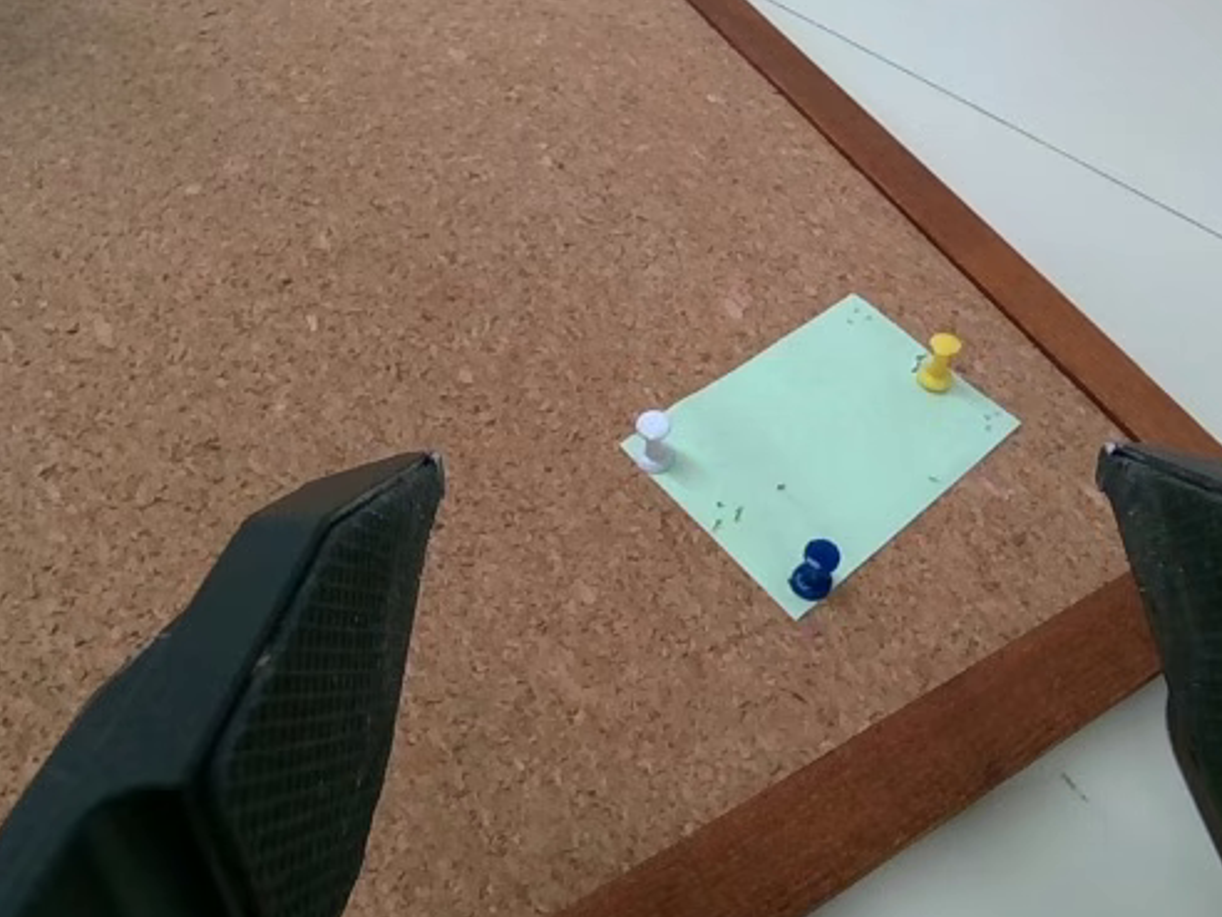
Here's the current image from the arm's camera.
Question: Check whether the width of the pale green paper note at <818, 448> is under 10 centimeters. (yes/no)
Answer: yes

